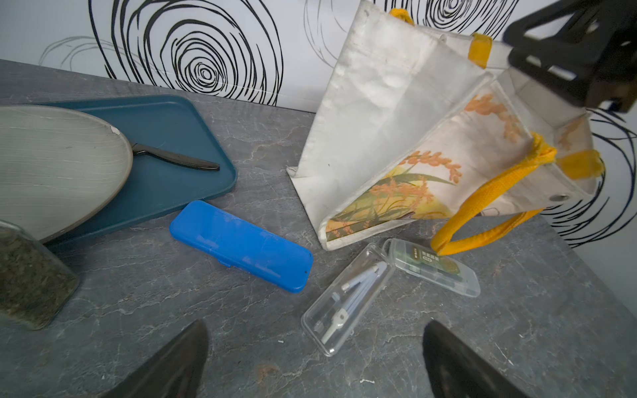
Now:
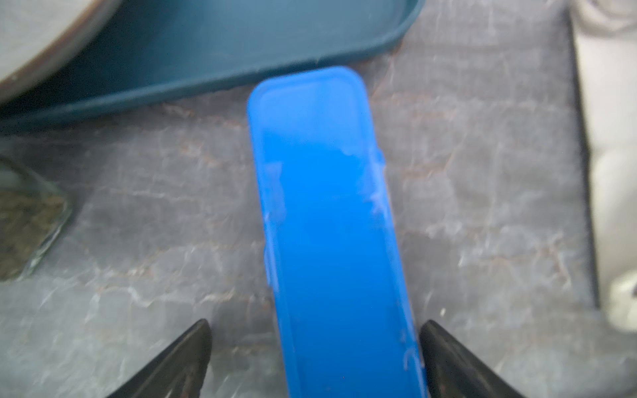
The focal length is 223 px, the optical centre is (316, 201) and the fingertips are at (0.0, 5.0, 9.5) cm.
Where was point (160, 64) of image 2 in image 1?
[128, 212]
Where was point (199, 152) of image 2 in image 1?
[153, 241]
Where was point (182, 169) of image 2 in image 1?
[144, 250]
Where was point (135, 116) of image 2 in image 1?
[114, 235]
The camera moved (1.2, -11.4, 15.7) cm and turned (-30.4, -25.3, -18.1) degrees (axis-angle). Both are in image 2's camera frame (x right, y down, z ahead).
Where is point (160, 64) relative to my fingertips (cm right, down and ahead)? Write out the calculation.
Match in image 1: (128, 212)
Lens distortion: small
Corrected for the turn = (128, 212) rotated by (30.4, 25.3, 18.1) degrees = (263, 53)
Parallax in x = 263 - 160 = 103 px
Pixels from centre = 263 - 316 = -53 px
Depth = (focal length * move right - pixels from centre * move ahead) / parallax = (223 * 1.2 - (-53) * 15.7) / 103 = (267.6 - (-832.1)) / 103 = 1099.7 / 103 = 10.7 cm
Right of the camera ≈ -7.5 cm
Down from the camera ≈ -6.2 cm
From the fingertips = (right, down, depth) - fingertips = (-7.5, -6.2, 10.7) - (0.0, 5.0, 9.5) = (-7.5, -11.2, 1.2) cm
Would the fingertips close on that exact spot? no
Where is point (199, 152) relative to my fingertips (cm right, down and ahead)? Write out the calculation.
Match in image 1: (153, 241)
Lens distortion: small
Corrected for the turn = (153, 241) rotated by (30.4, 25.3, 18.1) degrees = (280, 88)
Parallax in x = 280 - 199 = 81 px
Pixels from centre = 280 - 316 = -36 px
Depth = (focal length * move right - pixels from centre * move ahead) / parallax = (223 * 1.2 - (-36) * 15.7) / 81 = (267.6 - (-565.2)) / 81 = 832.8 / 81 = 10.3 cm
Right of the camera ≈ -5.4 cm
Down from the camera ≈ -2.1 cm
From the fingertips = (right, down, depth) - fingertips = (-5.4, -2.1, 10.3) - (0.0, 5.0, 9.5) = (-5.4, -7.1, 0.8) cm
Would the fingertips close on that exact spot? no
